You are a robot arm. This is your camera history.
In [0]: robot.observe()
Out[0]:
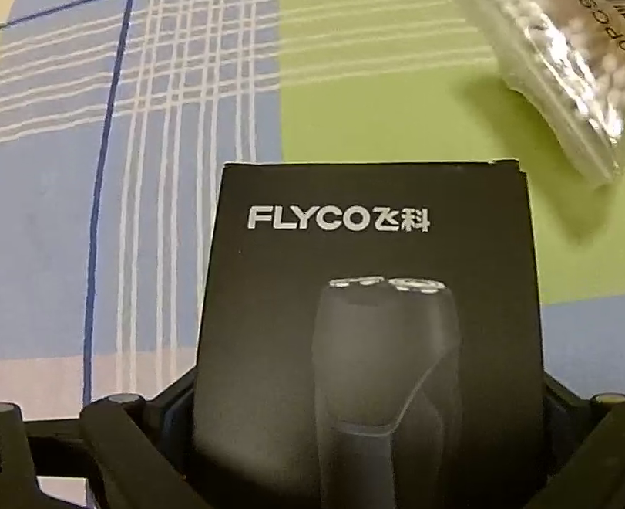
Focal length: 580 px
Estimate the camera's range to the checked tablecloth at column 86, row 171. ~21.3 centimetres.
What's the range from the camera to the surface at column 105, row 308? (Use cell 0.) ~18.9 centimetres.
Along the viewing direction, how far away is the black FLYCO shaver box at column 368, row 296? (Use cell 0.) ~12.4 centimetres.
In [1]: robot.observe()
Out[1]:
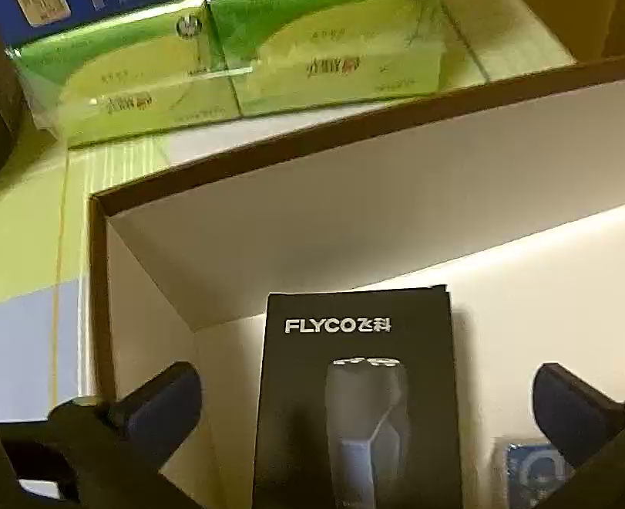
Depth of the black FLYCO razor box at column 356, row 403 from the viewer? ~21.7 centimetres.
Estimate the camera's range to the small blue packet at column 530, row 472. ~20.5 centimetres.
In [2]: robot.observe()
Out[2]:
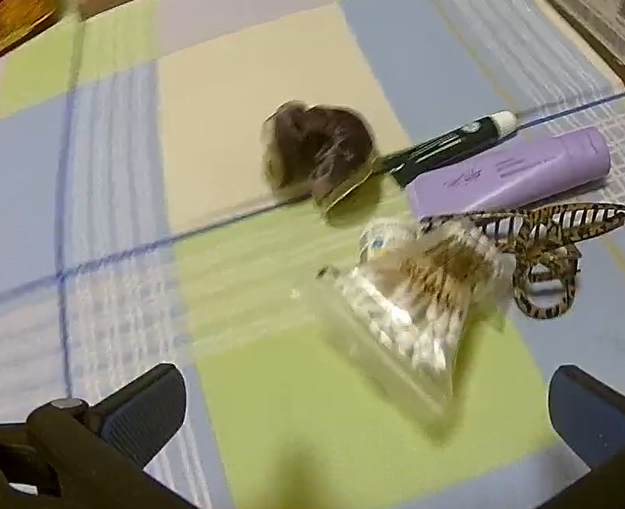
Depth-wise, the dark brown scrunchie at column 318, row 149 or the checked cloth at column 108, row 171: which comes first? The dark brown scrunchie.
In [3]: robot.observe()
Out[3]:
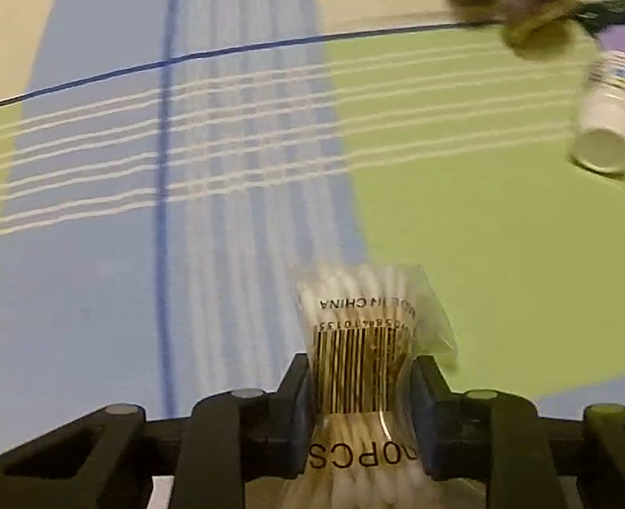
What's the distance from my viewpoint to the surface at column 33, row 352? ~18.8 centimetres.
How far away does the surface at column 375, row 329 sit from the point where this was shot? ~14.5 centimetres.
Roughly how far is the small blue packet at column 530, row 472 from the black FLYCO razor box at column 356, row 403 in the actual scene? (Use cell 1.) ~7.5 centimetres.
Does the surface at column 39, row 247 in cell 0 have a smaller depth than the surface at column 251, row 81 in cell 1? Yes.
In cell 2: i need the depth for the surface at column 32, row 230 ~33.6 centimetres.
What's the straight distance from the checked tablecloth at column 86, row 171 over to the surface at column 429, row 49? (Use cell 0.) ~14.3 centimetres.
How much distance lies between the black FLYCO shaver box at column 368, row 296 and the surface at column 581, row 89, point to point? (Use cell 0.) ~8.7 centimetres.
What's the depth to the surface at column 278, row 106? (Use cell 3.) ~23.0 centimetres.
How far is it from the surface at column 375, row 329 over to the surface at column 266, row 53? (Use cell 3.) ~15.1 centimetres.
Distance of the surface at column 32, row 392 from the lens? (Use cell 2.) ~27.5 centimetres.
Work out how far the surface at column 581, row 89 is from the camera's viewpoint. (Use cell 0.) ~14.5 centimetres.
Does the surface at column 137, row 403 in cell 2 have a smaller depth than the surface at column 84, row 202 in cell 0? Yes.
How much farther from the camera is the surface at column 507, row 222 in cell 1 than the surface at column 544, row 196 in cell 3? 7.5 centimetres.
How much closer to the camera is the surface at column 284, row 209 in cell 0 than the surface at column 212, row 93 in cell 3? 10.2 centimetres.
